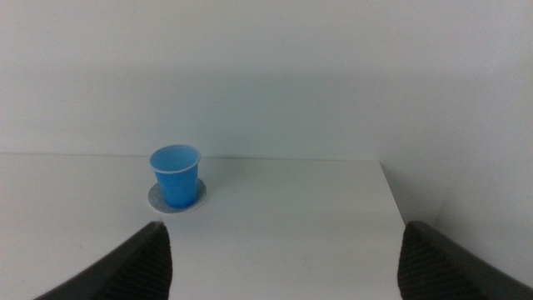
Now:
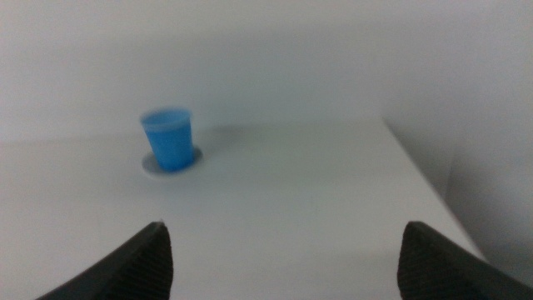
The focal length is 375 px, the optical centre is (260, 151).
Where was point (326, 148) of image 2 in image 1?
[323, 195]
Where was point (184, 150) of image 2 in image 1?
[189, 190]
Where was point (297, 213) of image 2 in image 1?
[291, 272]
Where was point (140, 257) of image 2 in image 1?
on the gripper
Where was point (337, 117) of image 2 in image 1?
[336, 158]
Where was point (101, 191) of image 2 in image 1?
[108, 224]
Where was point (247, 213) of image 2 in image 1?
[245, 267]
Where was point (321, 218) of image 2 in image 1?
[313, 280]
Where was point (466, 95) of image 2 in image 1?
[461, 150]
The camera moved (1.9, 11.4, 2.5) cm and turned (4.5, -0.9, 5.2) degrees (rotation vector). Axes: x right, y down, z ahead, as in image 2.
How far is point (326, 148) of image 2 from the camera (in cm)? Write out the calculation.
In image 1: (323, 195)
Lens distortion: small
Corrected for the turn = (323, 195) rotated by (-4.5, 0.9, -5.2) degrees = (335, 219)
Shift in y = 219 − 148 = 71 px
Pixels from centre = 219 − 151 = 68 px
Depth = (focal length × move down − pixels from centre × move ahead) ÷ shift = (375 × 11.4 − 68 × 2.5) ÷ 71 = (4275 − 170) ÷ 71 = 4105 ÷ 71 = 57.8 cm
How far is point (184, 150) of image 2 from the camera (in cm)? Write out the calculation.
In image 1: (189, 190)
Lens distortion: small
Corrected for the turn = (189, 190) rotated by (-4.5, 0.9, -5.2) degrees = (199, 226)
Shift in y = 226 − 150 = 76 px
Pixels from centre = 226 − 151 = 75 px
Depth = (focal length × move down − pixels from centre × move ahead) ÷ shift = (375 × 11.4 − 75 × 2.5) ÷ 76 = (4275 − 187.5) ÷ 76 = 4087.5 ÷ 76 = 53.8 cm
